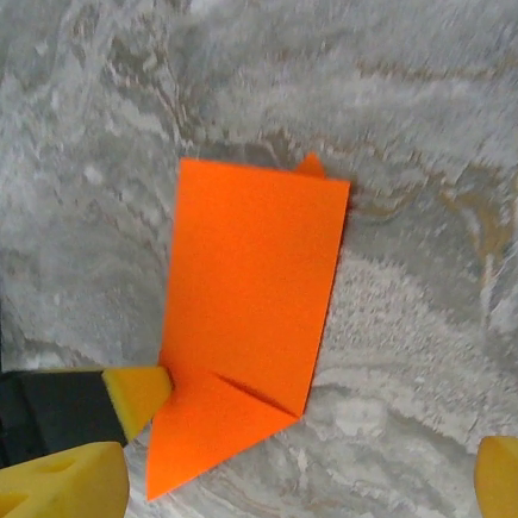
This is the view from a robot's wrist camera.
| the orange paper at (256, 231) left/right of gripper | left |
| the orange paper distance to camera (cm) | 21.3 |
